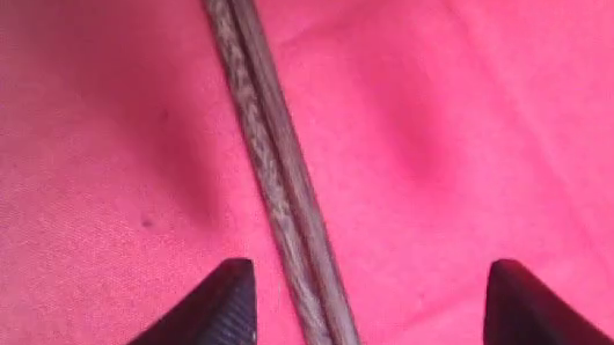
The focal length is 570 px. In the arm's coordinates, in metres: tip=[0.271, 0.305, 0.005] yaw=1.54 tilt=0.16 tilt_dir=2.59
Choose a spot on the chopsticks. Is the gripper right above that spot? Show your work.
Chopsticks: at (268, 153)
Where the gripper would land: (368, 267)
Offset right in the image ≈ -0.024 m
Offset up in the image ≈ 0.027 m
Image right, in the arm's axes = (cos(yaw), sin(yaw)) = (cos(1.54), sin(1.54)) = (0.031, 1.000)
Image up, in the arm's axes = (-sin(yaw), cos(yaw)) = (-1.000, 0.031)
Move = offset right * image right + offset up * image up = -0.024 * (0.031, 1.000) + 0.027 * (-1.000, 0.031) = (-0.028, -0.023) m
Target = tip + move = (0.271, 0.305) + (-0.028, -0.023) = (0.243, 0.282) m
Length of the move = sqrt((-0.028)^2 + (-0.023)^2) = 0.036 m
Lined up (within 0.02 m)? 0.036 >= 0.02, so no
